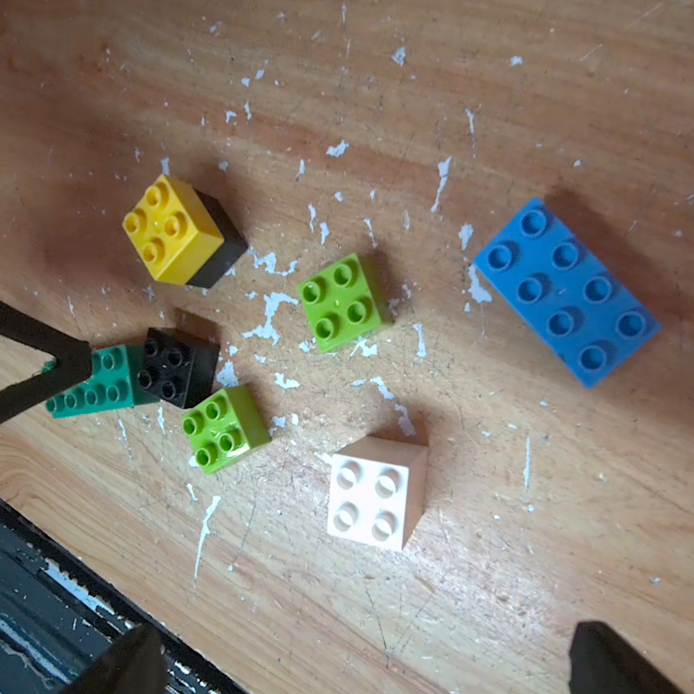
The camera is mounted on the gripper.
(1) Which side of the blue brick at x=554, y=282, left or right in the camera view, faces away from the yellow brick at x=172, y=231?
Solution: Right.
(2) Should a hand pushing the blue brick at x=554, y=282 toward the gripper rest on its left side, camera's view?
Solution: No.
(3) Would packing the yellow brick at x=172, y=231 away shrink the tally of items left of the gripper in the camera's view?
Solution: Yes.
